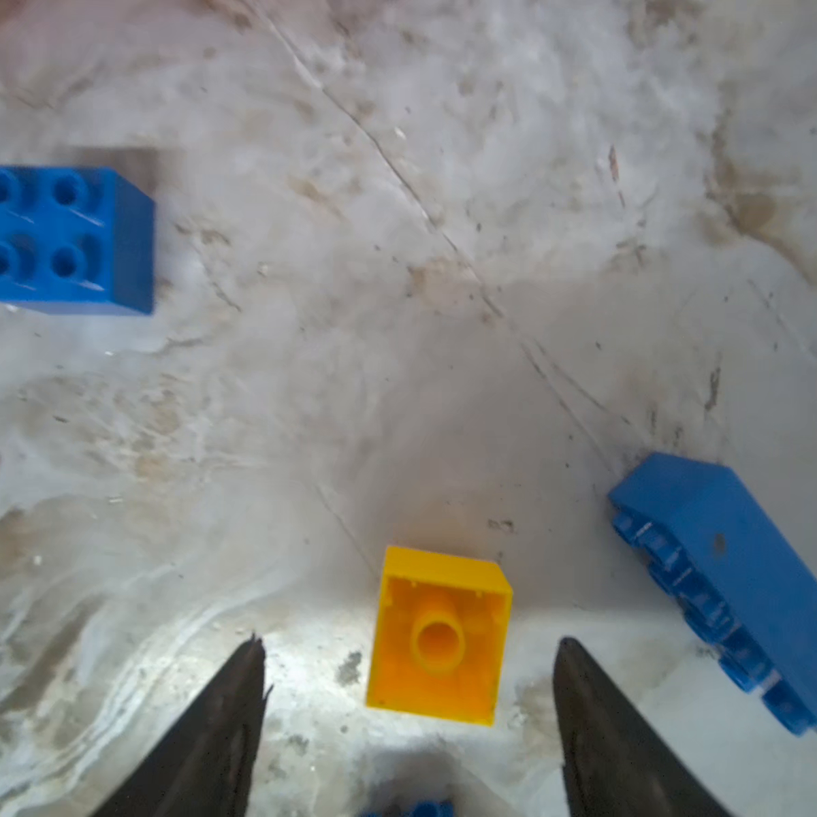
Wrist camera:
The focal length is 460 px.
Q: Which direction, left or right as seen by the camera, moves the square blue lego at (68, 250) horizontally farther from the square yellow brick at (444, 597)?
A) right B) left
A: B)
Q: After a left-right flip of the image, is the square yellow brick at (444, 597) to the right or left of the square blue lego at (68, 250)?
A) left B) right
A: A)
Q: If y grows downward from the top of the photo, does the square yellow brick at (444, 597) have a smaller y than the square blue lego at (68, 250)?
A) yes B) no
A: B)
